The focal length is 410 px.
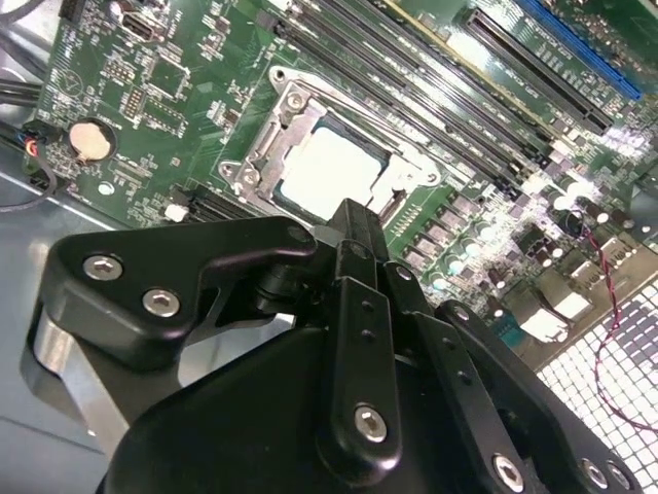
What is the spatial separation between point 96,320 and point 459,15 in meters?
0.19

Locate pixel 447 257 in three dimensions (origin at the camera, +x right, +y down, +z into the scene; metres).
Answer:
(0.073, 0.008, 0.248)

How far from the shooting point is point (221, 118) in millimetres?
209

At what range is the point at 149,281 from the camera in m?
0.07

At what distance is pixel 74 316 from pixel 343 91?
0.17 metres

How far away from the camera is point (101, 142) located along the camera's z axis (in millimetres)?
209

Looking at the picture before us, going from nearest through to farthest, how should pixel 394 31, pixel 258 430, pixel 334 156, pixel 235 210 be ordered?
pixel 258 430 → pixel 394 31 → pixel 334 156 → pixel 235 210

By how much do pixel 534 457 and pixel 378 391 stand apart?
1.75 inches

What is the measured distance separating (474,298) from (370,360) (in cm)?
20.8

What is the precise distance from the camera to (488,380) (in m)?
0.10

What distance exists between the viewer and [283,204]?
22.7cm

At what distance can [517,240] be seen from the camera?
242mm

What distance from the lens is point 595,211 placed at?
0.737 ft

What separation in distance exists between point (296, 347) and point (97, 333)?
0.04 metres

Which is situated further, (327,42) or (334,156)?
(334,156)

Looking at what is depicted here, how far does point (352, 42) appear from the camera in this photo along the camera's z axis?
7.42 inches

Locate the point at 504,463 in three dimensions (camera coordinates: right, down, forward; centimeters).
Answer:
(2.9, 3.6, 6.7)

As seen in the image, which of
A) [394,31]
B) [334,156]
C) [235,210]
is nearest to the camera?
[394,31]

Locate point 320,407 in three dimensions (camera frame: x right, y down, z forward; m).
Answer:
(-0.001, 0.027, 0.068)

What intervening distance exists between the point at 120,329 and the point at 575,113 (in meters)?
0.22

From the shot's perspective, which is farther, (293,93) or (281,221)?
(293,93)

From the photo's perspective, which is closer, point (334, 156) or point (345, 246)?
point (345, 246)

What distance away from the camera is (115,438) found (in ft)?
0.21
